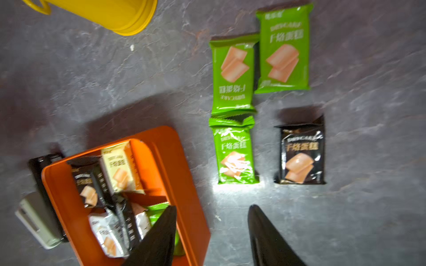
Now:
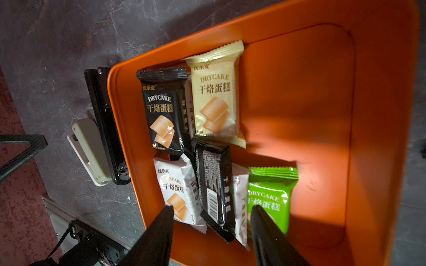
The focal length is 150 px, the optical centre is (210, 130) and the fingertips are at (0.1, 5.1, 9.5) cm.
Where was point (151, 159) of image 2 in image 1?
[86, 216]
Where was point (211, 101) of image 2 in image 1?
[117, 170]
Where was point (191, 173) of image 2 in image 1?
[114, 219]
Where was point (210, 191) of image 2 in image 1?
[124, 229]
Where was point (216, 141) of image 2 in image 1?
[125, 194]
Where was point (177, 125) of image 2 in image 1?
[97, 190]
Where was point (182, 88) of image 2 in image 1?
[98, 166]
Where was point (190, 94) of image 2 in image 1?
[105, 168]
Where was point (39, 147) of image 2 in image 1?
out of view
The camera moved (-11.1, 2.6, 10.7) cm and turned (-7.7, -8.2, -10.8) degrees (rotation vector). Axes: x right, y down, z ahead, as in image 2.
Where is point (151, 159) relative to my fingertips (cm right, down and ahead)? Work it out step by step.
In image 1: (86, 216)
Lens distortion: small
Without the rotation = (86, 216) rotated by (7.7, 8.2, 10.8) degrees = (114, 165)
Shift in x = 114 - 151 = -37 px
Pixels from centre = 114 - 210 = -96 px
Depth = (focal length × move right - pixels from centre × move ahead) / shift = (150 × (-11.1) - (-96) × 10.7) / (-37) = (-1665 - (-1027.2)) / (-37) = -637.8 / (-37) = 17.2 cm
Right of the camera = (x - centre x) × depth / focal length = (151 - 210) × 17.2 / 150 = -6.8 cm
Down from the camera = (y - centre y) × depth / focal length = (159 - 130) × 17.2 / 150 = 3.3 cm
From the fingertips = (right, down, depth) - fingertips = (-6.8, 3.3, 17.2) - (0.1, 5.1, 9.5) = (-6.9, -1.8, 7.7) cm
Would closing now pinch that exact spot? no
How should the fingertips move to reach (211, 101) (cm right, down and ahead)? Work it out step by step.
In image 1: (117, 170)
Lens distortion: small
Without the rotation = (117, 170) rotated by (7.7, 8.2, 10.8) degrees = (142, 133)
Shift in x = 142 - 211 = -69 px
Pixels from centre = 142 - 210 = -68 px
Depth = (focal length × move right - pixels from centre × move ahead) / shift = (150 × (-11.1) - (-68) × 10.7) / (-69) = (-1665 - (-727.6)) / (-69) = -937.4 / (-69) = 13.6 cm
Right of the camera ≈ 0.1 cm
Down from the camera ≈ -2.4 cm
From the fingertips = (right, down, depth) - fingertips = (0.1, -2.4, 13.6) - (0.1, 5.1, 9.5) = (0.0, -7.5, 4.1) cm
Would closing now pinch that exact spot? no
